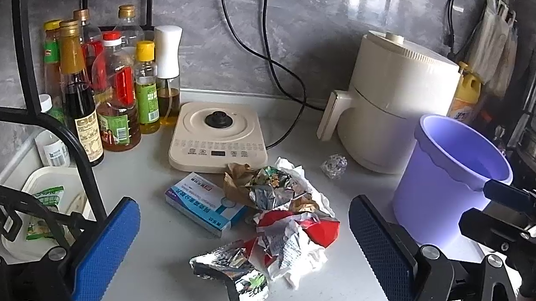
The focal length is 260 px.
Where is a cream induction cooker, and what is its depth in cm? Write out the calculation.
Pixel: (218, 136)
Opposite edges: (172, 136), (263, 140)
Size in pixels = √((263 − 172)² + (140 − 136)²) = 91 px
True size ≈ 17.3 cm
Distance = focal length × true size / size in pixels = 260 × 17.3 / 91 = 49.4 cm
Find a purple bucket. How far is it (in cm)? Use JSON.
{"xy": [449, 176], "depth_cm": 25.7}
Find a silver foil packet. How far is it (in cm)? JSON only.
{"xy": [235, 273], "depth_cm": 24.2}
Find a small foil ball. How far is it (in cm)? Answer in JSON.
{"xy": [334, 167], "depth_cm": 44.3}
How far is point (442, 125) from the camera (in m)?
0.38
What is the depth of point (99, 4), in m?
0.47
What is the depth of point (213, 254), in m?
0.28
